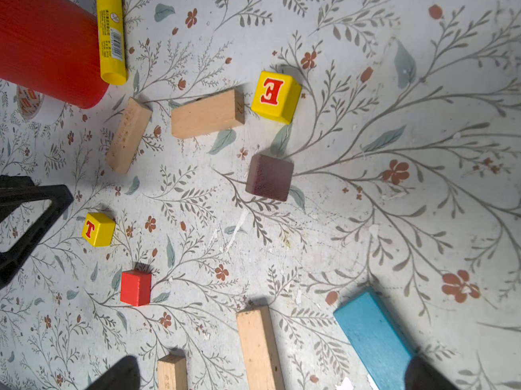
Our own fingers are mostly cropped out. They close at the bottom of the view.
The forward distance from the fingertips along the gripper's axis to the blue plank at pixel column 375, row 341 is 57 millimetres.
For the fingers to line up with the blue plank, the hand should shift 67 millimetres to the right.
